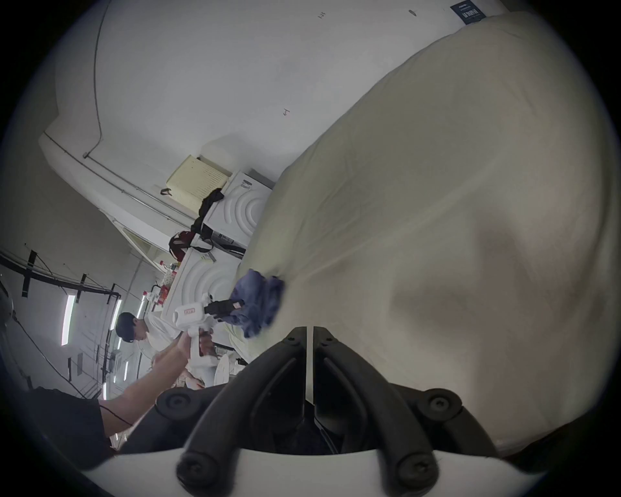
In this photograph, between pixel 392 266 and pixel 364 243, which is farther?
pixel 364 243

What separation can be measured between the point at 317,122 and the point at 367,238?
106.9 centimetres

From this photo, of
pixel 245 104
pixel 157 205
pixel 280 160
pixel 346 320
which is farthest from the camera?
pixel 157 205

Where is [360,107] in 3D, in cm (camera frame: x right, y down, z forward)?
(21.1, -59.6, 60.6)

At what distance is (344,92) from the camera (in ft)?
2.522

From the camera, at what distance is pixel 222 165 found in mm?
1469

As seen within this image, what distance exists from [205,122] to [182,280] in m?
1.186

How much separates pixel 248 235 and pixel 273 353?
122.6 centimetres

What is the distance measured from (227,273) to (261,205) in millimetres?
579

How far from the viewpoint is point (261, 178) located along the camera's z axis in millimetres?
1537

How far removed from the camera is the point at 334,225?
347 millimetres

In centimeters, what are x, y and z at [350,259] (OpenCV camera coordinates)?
(5.9, 1.5, 26.5)

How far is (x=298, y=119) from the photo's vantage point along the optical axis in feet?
3.233

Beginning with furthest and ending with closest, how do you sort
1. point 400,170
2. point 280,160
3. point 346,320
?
point 280,160 → point 400,170 → point 346,320

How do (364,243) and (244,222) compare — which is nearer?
(364,243)

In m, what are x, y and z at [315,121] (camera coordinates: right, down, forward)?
(0.032, -0.803, 0.978)

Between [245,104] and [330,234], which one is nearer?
[330,234]

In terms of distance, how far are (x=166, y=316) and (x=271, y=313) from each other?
2.768 feet

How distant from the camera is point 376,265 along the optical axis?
219 millimetres

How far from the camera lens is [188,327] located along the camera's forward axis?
0.435 meters

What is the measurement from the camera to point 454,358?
99 mm

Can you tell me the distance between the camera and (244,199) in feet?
4.201

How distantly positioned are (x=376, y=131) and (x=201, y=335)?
0.731 metres
